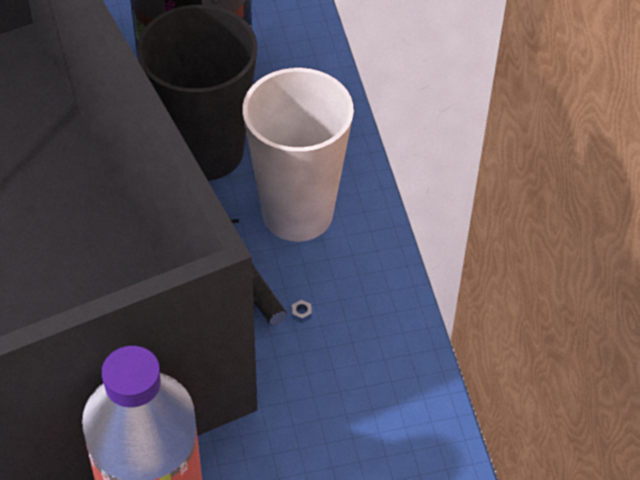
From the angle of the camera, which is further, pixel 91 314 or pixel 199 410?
pixel 199 410

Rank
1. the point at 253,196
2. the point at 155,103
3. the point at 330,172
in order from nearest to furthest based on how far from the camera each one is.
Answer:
the point at 155,103 < the point at 330,172 < the point at 253,196

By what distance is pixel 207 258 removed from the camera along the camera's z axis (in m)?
0.797

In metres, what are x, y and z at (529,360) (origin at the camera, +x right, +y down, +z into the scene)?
(0.224, 0.129, 1.548)

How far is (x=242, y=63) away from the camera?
3.324 ft

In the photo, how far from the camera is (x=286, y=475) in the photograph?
908 millimetres

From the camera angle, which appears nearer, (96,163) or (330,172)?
(330,172)

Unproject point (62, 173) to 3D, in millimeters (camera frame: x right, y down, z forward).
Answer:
(-186, -48, 1045)

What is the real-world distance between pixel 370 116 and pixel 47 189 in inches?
9.62

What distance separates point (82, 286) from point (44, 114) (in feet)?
0.527

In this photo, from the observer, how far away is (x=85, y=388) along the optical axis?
2.691ft

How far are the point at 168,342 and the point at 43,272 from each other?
7.92 inches

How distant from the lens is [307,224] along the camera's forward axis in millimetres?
998

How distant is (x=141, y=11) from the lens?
1.028 meters

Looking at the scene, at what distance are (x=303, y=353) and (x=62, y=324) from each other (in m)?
0.231

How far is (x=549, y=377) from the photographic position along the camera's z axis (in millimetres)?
1487

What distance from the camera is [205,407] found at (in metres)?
0.900

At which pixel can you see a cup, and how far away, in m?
[302,171], 0.940 m
